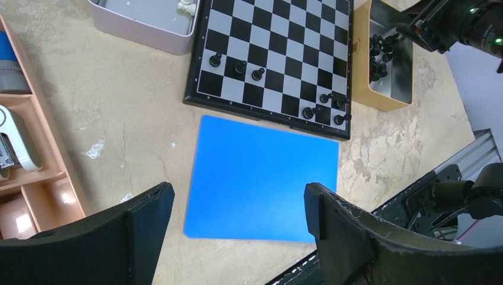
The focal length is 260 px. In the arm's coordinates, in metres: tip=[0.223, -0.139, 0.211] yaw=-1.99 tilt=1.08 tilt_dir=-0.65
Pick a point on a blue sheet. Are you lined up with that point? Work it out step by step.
Blue sheet: at (257, 163)
Spot straight below the gripper: (185, 192)
Gap right in the picture ~ 0.099 m
Gap up in the picture ~ 0.043 m
Picture right, in the arm's axes = (cos(yaw), sin(yaw)) = (cos(-1.99), sin(-1.99)) = (-0.407, -0.913)
Picture up, in the arm's axes = (-sin(yaw), cos(yaw)) = (0.913, -0.407)
Move = gap right * picture right + gap up * picture up = 0.099 * (-0.407, -0.913) + 0.043 * (0.913, -0.407) = (-0.001, -0.108) m
Goal = tip + move = (0.223, -0.139) + (-0.001, -0.108) = (0.222, -0.247) m
Distance to move = sqrt((-0.001)**2 + (-0.108)**2) = 0.108 m
Lined up (within 0.02 m)? 0.108 >= 0.02, so no
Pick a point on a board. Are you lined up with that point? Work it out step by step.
Board: at (287, 35)
Spot straight below the gripper: (185, 192)
Gap right in the picture ~ 0.140 m
Gap up in the picture ~ 0.248 m
Picture right, in the arm's axes = (cos(yaw), sin(yaw)) = (cos(-1.99), sin(-1.99)) = (-0.407, -0.913)
Picture up, in the arm's axes = (-sin(yaw), cos(yaw)) = (0.913, -0.407)
Move = gap right * picture right + gap up * picture up = 0.140 * (-0.407, -0.913) + 0.248 * (0.913, -0.407) = (0.169, -0.229) m
Goal = tip + move = (0.223, -0.139) + (0.169, -0.229) = (0.392, -0.368) m
Distance to move = sqrt(0.169**2 + (-0.229)**2) = 0.285 m
Lined up (within 0.02 m)? 0.285 >= 0.02, so no
